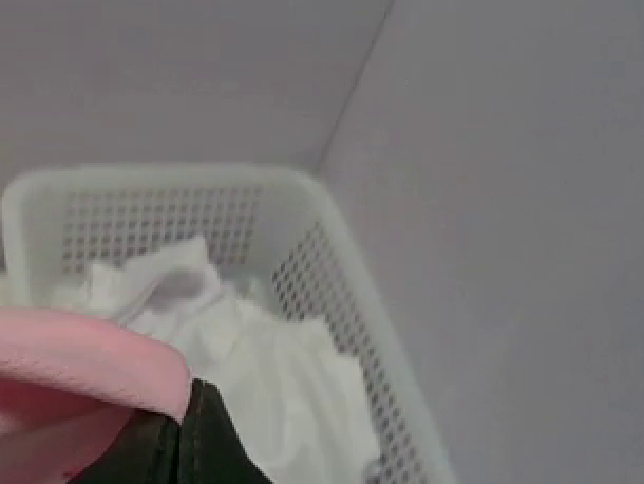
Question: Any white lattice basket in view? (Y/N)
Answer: Y

